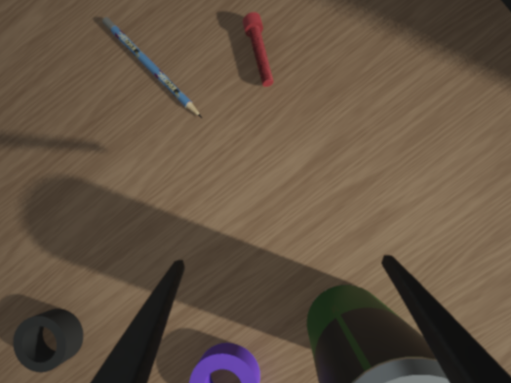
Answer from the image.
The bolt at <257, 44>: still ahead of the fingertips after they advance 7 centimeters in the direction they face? Yes.
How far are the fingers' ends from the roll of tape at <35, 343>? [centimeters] 26.2 centimeters in a straight line.
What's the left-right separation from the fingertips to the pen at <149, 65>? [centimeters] Maybe 10.3 centimeters to the left.
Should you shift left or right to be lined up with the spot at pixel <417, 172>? right
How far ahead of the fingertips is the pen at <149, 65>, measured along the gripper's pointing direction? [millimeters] 176 millimeters along the approach axis.
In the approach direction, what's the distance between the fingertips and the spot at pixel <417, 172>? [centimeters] Close to 10.9 centimeters.
